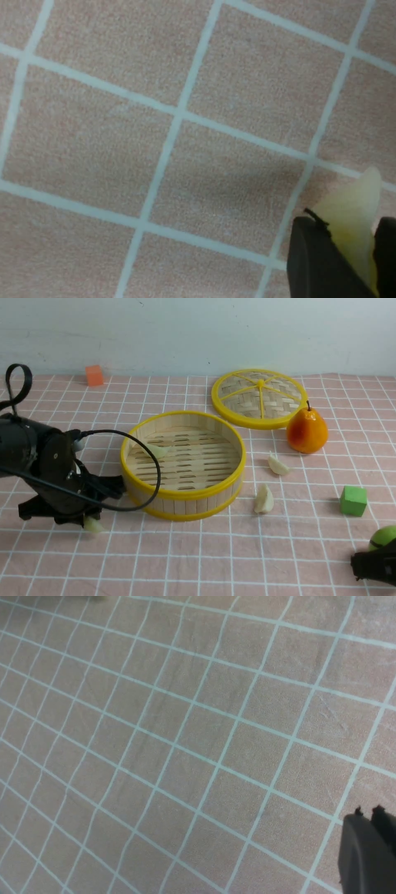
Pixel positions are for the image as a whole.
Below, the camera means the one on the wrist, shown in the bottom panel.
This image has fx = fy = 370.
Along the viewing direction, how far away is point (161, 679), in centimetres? 36.4
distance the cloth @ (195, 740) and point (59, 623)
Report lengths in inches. 11.0
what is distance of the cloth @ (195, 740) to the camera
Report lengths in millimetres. 324
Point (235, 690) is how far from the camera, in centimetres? 31.4
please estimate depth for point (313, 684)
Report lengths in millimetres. 277
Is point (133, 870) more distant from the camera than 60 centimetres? No.
